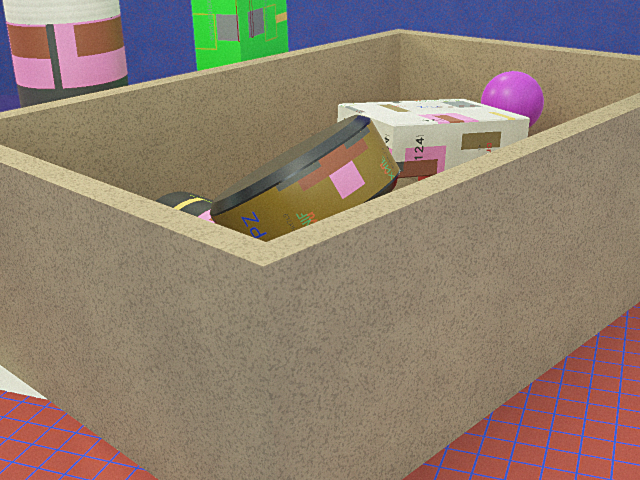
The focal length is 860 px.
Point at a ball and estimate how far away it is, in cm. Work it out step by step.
Position in the image: (515, 95)
Opposite edges: (490, 82), (542, 108)
Size in pixels = sqrt((542 - 490)^2 + (108 - 82)^2) = 58 px
True size ≈ 3.7 cm
Depth = focal length * true size / size in pixels = 860 * 3.7 / 58 = 54.9 cm
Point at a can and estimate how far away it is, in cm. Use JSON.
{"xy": [310, 182], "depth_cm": 35.0}
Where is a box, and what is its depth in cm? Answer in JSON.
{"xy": [439, 131], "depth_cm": 44.8}
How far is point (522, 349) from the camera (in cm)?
40.4
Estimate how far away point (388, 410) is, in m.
0.335
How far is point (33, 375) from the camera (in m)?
0.424
